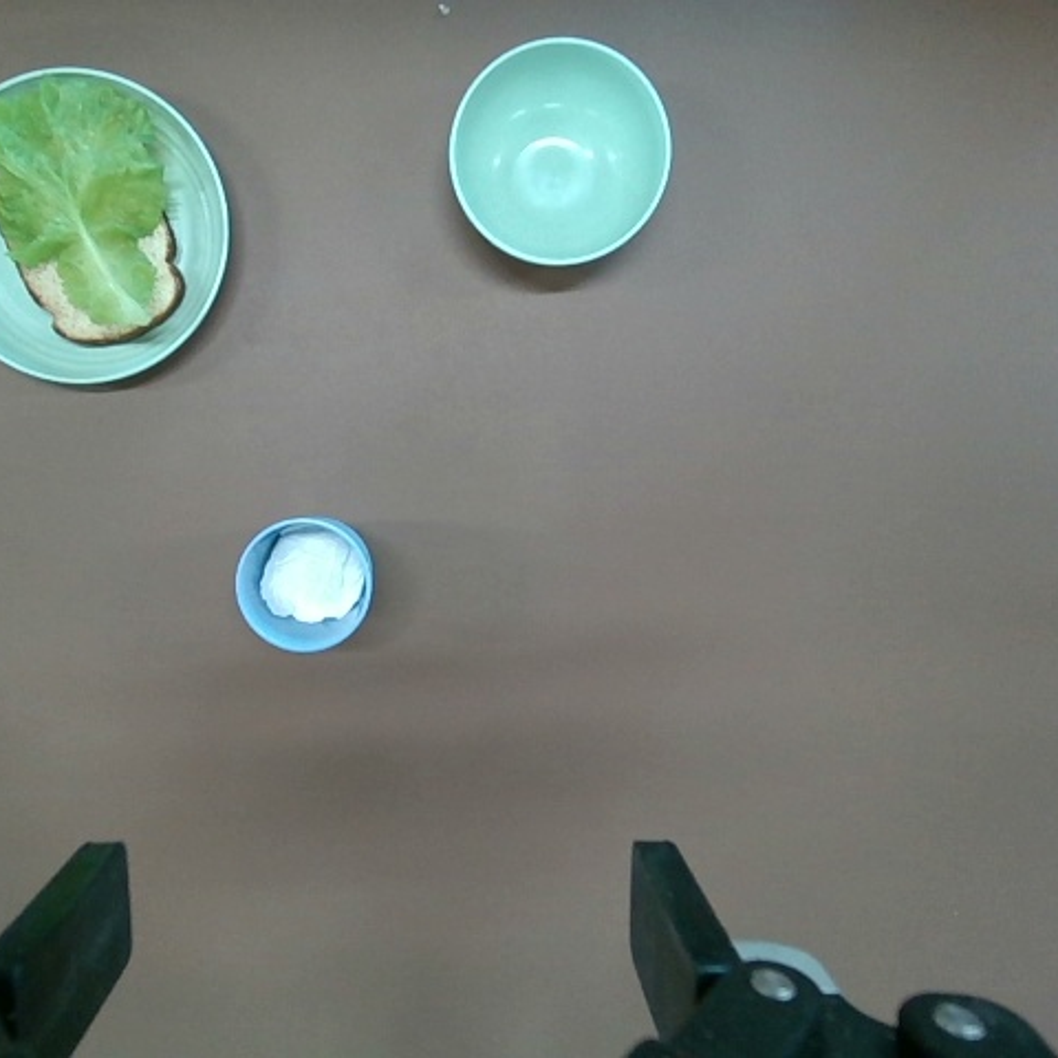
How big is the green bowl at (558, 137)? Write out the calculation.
Physical size ≈ 13.3 cm
Edges: (482, 229), (641, 70)
Size in the image = sqrt((641 - 482)^2 + (229 - 70)^2) = 225 px
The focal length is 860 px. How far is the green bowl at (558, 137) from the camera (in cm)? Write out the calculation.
Depth = focal length * physical size / size in the image = 860 * 13.3 / 225 = 50.8 cm
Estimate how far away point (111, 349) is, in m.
0.579
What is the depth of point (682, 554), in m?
0.598
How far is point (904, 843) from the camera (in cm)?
61.8
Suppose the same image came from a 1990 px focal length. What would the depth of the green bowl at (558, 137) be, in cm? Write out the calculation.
Depth = focal length * physical size / size in the image = 1990 * 13.3 / 225 = 117.6 cm
